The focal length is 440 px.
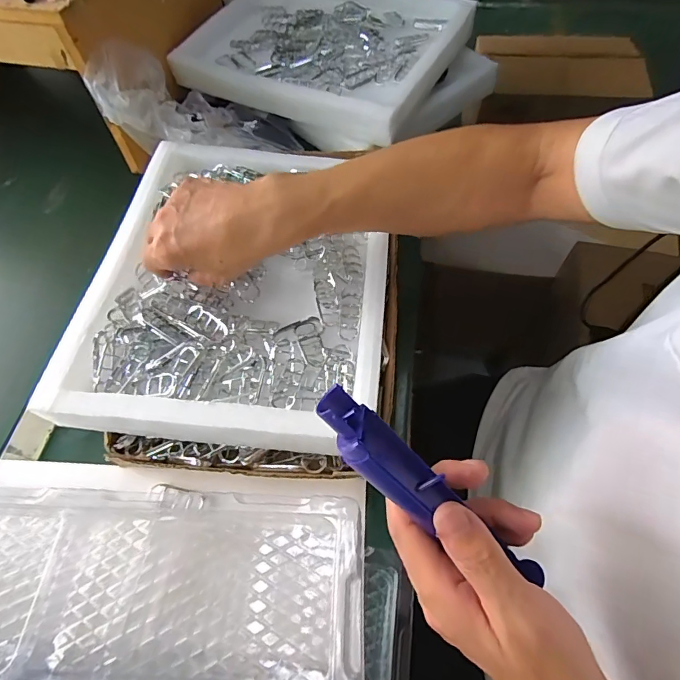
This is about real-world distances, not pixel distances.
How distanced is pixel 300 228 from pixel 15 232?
478 millimetres

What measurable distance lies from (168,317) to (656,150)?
0.40m

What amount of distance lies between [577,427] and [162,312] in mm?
390

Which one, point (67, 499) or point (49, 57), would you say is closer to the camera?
point (67, 499)

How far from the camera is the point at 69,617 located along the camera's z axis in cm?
30.2

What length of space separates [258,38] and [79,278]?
0.44 meters

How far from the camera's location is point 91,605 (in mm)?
305

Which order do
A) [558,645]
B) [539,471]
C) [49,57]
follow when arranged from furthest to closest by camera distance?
[49,57], [539,471], [558,645]

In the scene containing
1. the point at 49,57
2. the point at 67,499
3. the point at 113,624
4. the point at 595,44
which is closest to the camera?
the point at 113,624

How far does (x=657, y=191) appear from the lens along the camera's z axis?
0.28m

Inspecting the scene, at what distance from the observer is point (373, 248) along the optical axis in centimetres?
44.7

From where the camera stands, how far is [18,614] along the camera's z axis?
0.30 metres

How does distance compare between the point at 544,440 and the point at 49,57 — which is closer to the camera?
the point at 544,440

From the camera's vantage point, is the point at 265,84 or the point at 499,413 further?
the point at 265,84

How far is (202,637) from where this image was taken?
0.954 feet

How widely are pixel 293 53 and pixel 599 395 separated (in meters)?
0.60

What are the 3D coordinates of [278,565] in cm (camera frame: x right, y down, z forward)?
(-4.5, 16.3, 31.7)

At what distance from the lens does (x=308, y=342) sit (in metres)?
0.41

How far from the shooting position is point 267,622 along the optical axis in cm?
29.6

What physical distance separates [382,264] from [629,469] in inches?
10.37

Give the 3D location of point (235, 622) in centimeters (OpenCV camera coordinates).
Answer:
(-7.0, 19.0, 29.6)

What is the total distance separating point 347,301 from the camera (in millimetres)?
437

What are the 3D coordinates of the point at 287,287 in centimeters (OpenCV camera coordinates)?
(-5.4, -5.5, 45.4)
